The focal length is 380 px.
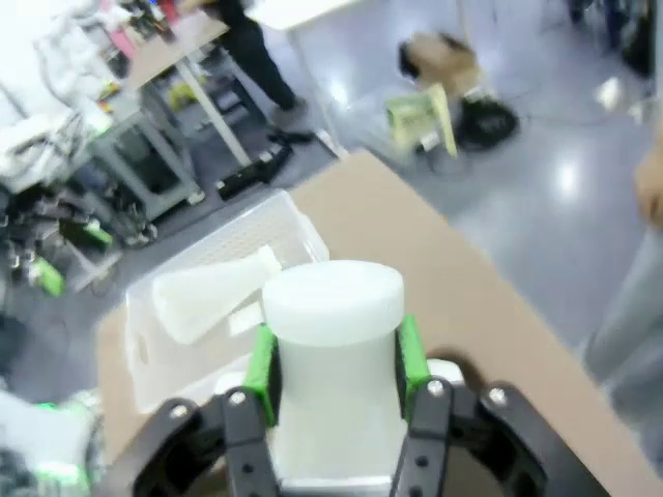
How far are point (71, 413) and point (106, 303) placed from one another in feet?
5.138

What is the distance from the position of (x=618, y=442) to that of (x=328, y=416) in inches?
13.72

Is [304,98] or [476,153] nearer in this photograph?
[476,153]

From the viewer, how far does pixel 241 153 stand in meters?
2.136

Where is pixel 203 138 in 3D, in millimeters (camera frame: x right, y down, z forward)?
(-991, -917, 2673)

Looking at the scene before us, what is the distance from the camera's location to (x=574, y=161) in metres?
1.540

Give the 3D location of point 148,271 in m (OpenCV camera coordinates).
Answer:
(-1.082, 0.085, 2.030)

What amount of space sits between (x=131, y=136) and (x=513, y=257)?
94.73 inches

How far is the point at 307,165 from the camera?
208.8 centimetres

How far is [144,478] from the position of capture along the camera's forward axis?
0.248 ft

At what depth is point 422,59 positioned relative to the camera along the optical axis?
175.4cm

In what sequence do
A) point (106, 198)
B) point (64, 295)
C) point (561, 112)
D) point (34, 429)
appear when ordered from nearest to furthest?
point (34, 429), point (561, 112), point (106, 198), point (64, 295)

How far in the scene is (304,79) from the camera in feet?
8.802

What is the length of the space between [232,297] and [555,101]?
86.42 inches

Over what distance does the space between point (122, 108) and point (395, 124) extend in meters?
1.476

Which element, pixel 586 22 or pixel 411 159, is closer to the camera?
pixel 411 159

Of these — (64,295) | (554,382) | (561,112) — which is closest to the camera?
(554,382)

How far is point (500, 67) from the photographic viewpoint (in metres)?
2.135

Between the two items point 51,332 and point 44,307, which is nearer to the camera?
point 51,332

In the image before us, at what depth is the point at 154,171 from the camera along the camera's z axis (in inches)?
86.84

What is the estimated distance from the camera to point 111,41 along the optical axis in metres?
2.731

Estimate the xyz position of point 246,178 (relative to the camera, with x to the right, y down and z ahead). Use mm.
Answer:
(-497, -454, 2090)

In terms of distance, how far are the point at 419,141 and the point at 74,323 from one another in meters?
2.339
